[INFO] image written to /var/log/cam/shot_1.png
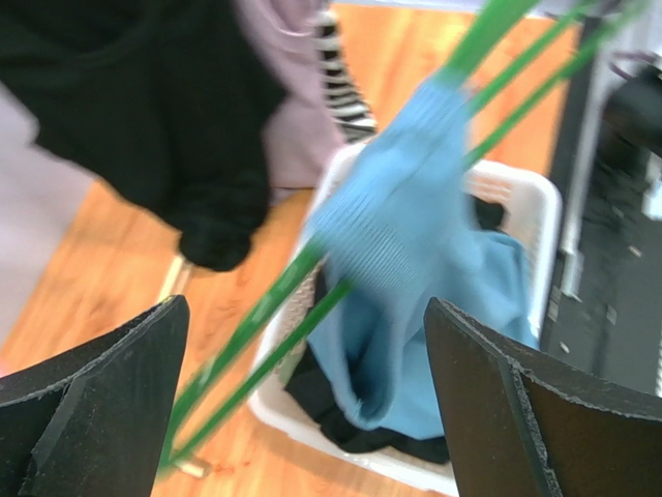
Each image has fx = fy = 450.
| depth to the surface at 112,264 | 0.690 meters |
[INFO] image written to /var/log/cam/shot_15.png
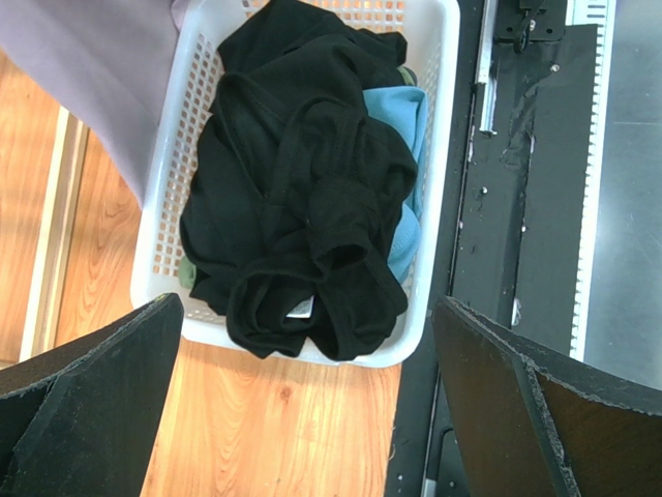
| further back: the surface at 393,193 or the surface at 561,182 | the surface at 561,182 |
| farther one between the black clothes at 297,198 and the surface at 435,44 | the surface at 435,44 |
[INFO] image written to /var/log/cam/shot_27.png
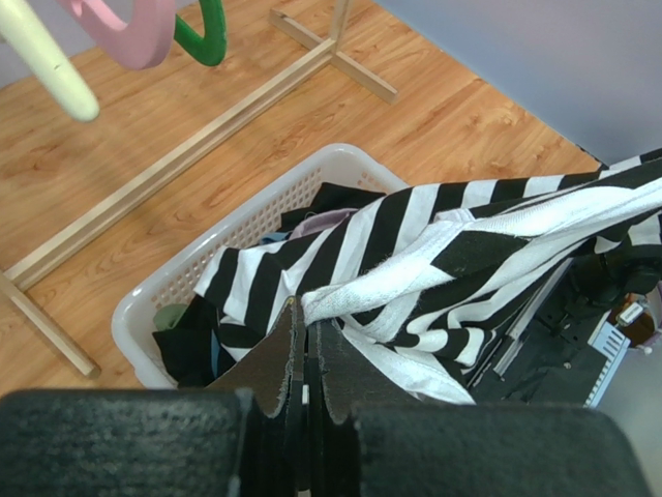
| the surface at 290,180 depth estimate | 0.502 meters |
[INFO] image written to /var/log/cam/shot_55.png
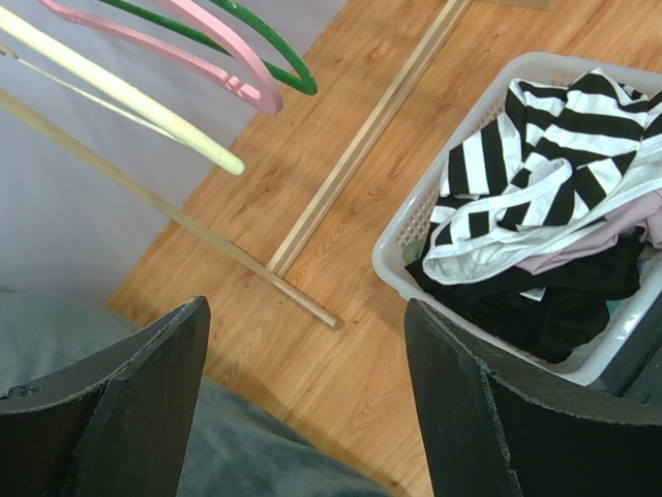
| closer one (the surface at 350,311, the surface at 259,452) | the surface at 259,452 |
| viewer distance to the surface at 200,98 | 0.787 meters |
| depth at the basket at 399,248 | 0.563 meters |
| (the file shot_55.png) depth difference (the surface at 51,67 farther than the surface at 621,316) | 0.178 meters |
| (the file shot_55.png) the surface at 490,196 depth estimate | 0.467 meters |
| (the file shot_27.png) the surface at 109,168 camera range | 0.586 meters |
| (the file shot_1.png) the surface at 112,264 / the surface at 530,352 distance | 0.708 meters |
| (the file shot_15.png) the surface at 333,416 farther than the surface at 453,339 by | 0.333 meters |
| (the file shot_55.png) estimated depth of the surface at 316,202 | 0.699 meters |
